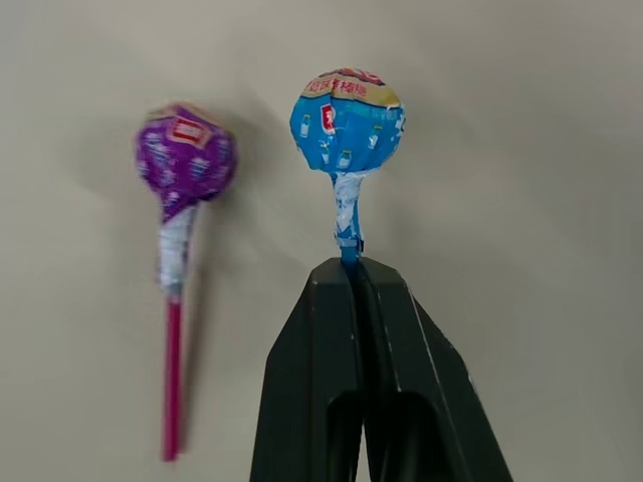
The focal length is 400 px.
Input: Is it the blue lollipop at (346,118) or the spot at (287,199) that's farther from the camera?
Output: That would be the spot at (287,199).
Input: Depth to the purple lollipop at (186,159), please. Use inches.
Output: I'd estimate 4.4 inches.
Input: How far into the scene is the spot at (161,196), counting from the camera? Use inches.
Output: I'd estimate 4.5 inches.
